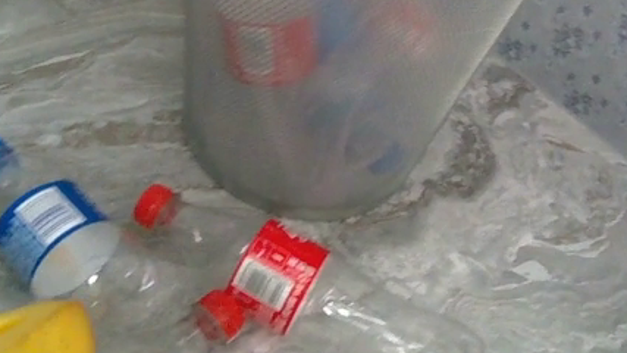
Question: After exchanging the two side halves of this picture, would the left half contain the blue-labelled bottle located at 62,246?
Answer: No

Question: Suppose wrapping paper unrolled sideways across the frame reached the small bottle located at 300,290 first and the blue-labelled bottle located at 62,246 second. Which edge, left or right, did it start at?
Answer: Right

